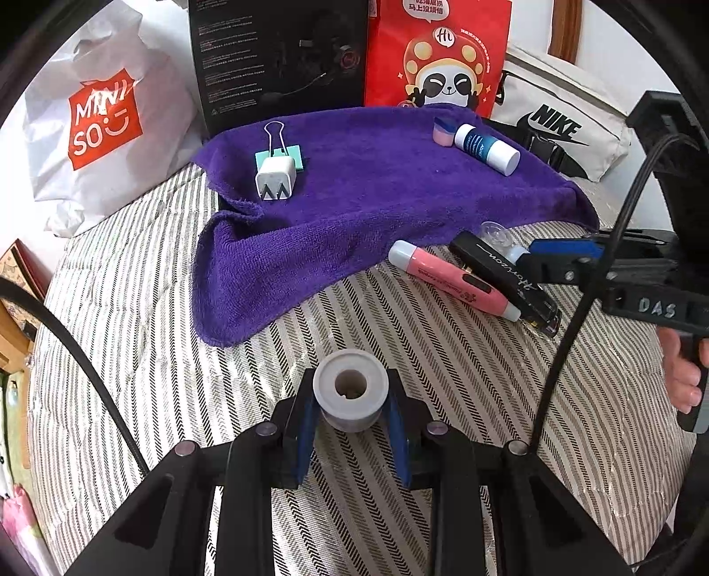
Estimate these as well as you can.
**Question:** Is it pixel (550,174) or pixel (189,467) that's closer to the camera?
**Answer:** pixel (189,467)

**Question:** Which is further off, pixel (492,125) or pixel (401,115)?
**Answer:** pixel (492,125)

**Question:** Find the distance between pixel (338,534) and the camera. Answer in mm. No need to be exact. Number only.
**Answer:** 86

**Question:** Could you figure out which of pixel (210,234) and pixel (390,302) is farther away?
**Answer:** pixel (390,302)

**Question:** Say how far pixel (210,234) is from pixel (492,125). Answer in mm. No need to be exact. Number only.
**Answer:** 445

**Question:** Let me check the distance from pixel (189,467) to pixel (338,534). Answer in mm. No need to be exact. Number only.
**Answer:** 72

